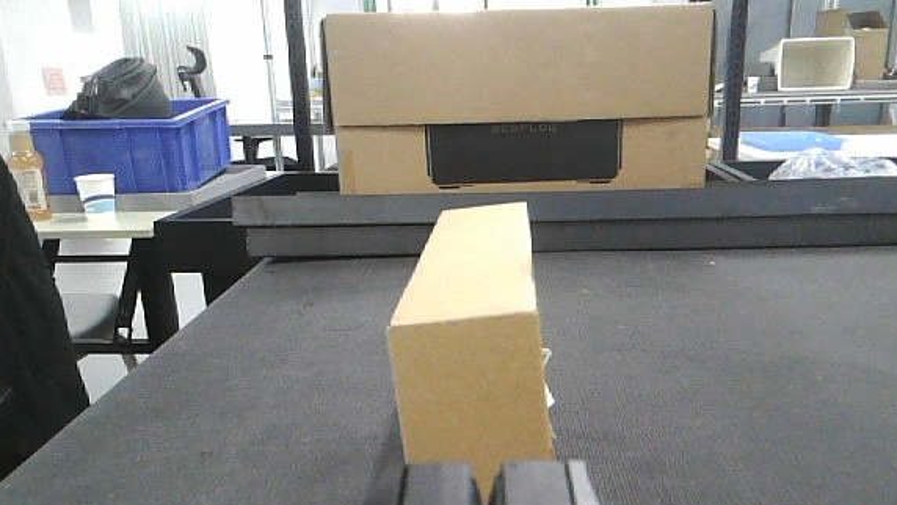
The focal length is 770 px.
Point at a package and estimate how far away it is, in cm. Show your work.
Location: (471, 334)
Edges: (390, 364), (543, 346)
Size in pixels = sqrt((543 - 390)**2 + (364 - 346)**2) = 154 px
True size ~ 5.3 cm
Distance from the camera = focal length * true size / size in pixels = 770 * 5.3 / 154 = 26.5 cm
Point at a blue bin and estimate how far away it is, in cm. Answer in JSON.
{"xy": [130, 141], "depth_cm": 152.3}
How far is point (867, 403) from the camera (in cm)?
53.4
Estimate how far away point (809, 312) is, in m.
0.719
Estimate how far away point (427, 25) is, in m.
0.899
